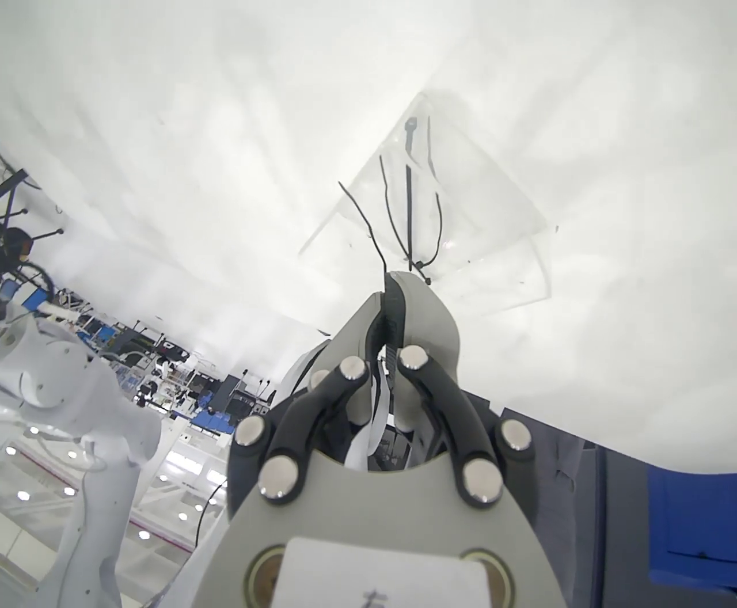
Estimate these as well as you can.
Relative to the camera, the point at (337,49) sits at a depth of 101 mm.
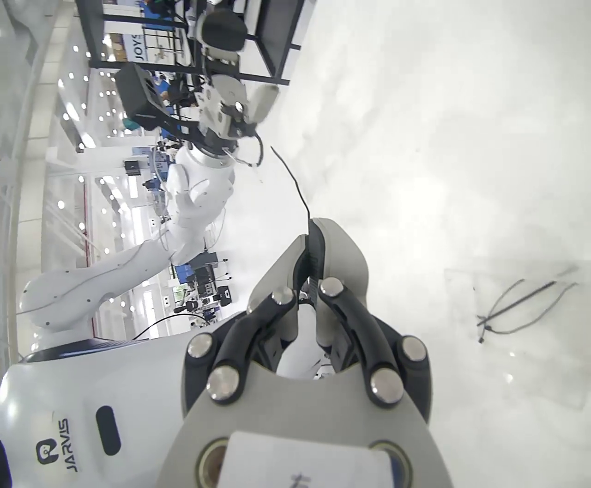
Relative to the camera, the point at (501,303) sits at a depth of 191 mm.
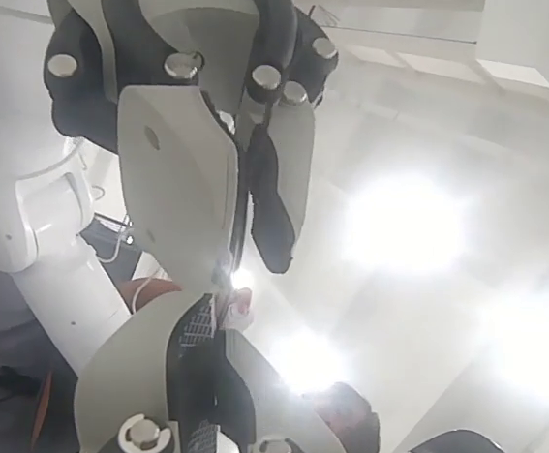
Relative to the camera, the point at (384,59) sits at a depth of 6973 mm.
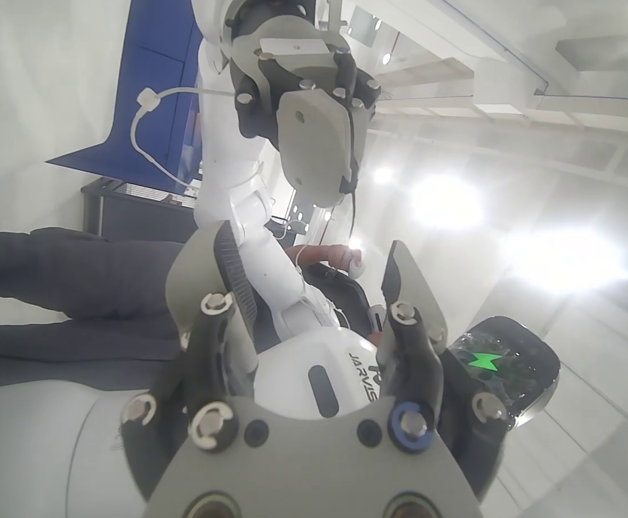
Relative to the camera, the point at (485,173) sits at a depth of 5123 mm.
